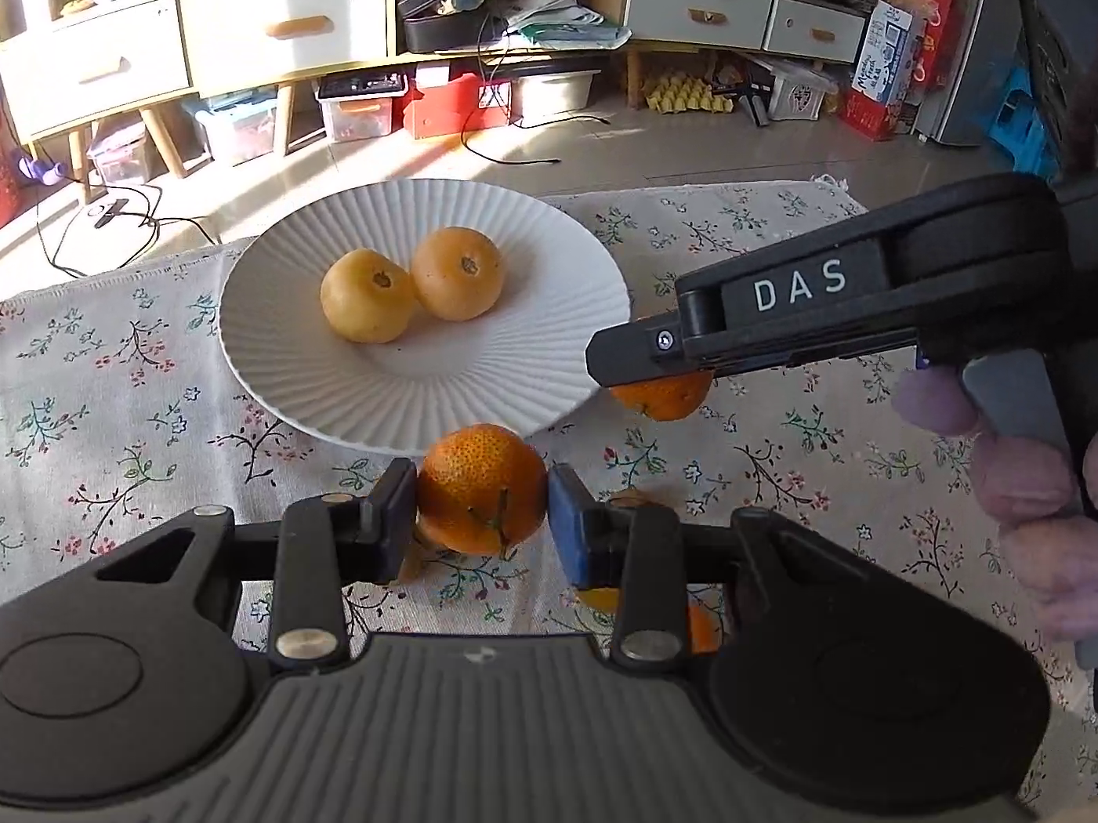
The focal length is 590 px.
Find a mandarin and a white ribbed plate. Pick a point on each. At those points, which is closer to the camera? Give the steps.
Mandarin: at (481, 486), depth ≈ 13.4 cm
White ribbed plate: at (373, 393), depth ≈ 26.7 cm
Comparison: 13.4 < 26.7
Closer: mandarin
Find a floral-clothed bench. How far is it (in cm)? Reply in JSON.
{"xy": [106, 399], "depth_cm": 26.4}
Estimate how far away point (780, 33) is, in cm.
126.5
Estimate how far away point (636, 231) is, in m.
0.404
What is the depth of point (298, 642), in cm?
6.1
